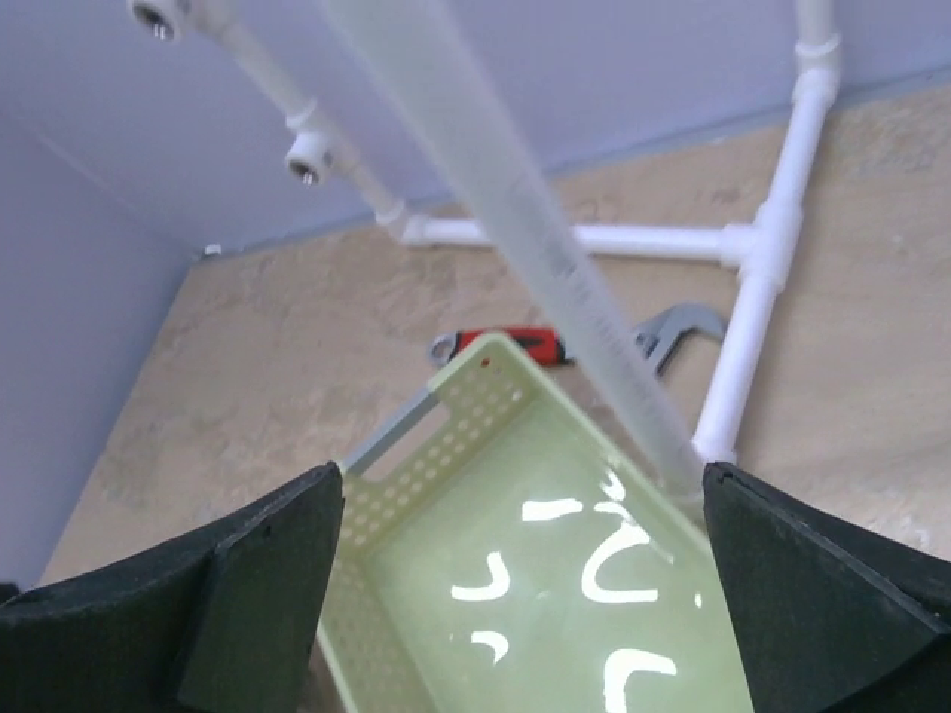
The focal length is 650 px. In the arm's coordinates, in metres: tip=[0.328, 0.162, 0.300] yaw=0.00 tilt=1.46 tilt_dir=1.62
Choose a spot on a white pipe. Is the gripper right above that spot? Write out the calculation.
White pipe: pixel (401, 33)
Going straight down, the gripper lands at: (746, 684)
Error right in the image ≈ 0.002 m
Error up in the image ≈ 0.082 m
Image right, in the arm's axes = (cos(yaw), sin(yaw)) = (cos(0.00), sin(0.00)) = (1.000, 0.000)
Image up, in the arm's axes = (-sin(yaw), cos(yaw)) = (0.000, 1.000)
Move = error right * image right + error up * image up = 0.002 * (1.000, 0.000) + 0.082 * (0.000, 1.000) = (0.002, 0.082) m
Goal = tip + move = (0.328, 0.162) + (0.002, 0.082) = (0.330, 0.244) m
Distance to move = sqrt(0.002^2 + 0.082^2) = 0.082 m
Lined up (within 0.02 m)? 0.082 >= 0.02, so no
